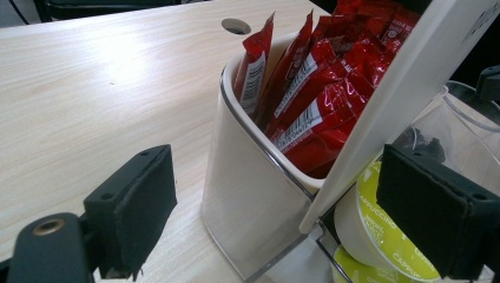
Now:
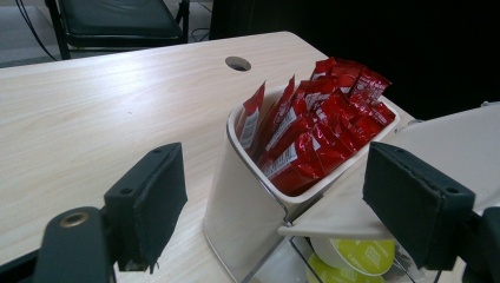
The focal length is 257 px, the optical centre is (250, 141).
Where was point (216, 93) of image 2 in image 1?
[212, 59]
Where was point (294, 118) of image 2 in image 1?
[314, 68]
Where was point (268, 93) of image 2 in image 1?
[275, 41]
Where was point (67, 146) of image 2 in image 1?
[37, 124]
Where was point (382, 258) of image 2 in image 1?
hidden
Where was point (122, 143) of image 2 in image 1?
[103, 118]
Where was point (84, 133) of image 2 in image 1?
[57, 108]
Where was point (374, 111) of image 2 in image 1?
hidden
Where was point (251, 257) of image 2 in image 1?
[260, 252]
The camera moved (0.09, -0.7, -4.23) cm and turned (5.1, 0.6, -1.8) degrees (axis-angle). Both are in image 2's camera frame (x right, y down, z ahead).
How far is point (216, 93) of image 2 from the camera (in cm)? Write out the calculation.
In image 1: (212, 59)
Lens distortion: small
With the camera's turn undone = (212, 59) rotated by (-5.1, -0.6, 1.8) degrees = (212, 82)
Parallax in y = 82 - 93 = -11 px
Pixels from centre = 82 - 141 = -59 px
Depth = (focal length * move down - pixels from centre * move ahead) / parallax = (257 * (-0.7) - (-59) * (-4.23)) / (-11) = (-179.9 - 249.57) / (-11) = -429.47 / (-11) = 39.0 cm
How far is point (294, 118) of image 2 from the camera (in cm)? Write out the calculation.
In image 1: (314, 68)
Lens distortion: small
With the camera's turn undone = (314, 68) rotated by (-5.1, -0.6, 1.8) degrees = (312, 94)
Parallax in y = 94 - 118 = -24 px
Pixels from centre = 94 - 141 = -47 px
Depth = (focal length * move down - pixels from centre * move ahead) / parallax = (257 * (-0.7) - (-47) * (-4.23)) / (-24) = (-179.9 - 198.81) / (-24) = -378.71 / (-24) = 15.8 cm
